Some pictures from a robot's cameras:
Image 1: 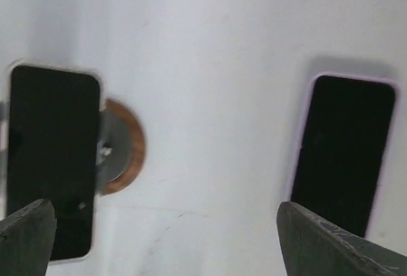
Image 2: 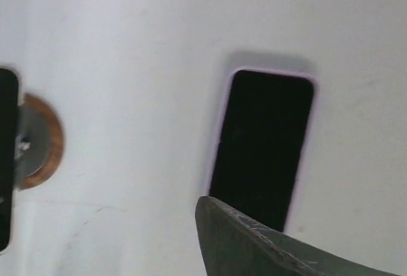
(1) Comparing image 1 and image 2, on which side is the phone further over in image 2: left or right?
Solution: left
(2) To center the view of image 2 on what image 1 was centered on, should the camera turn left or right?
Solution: left
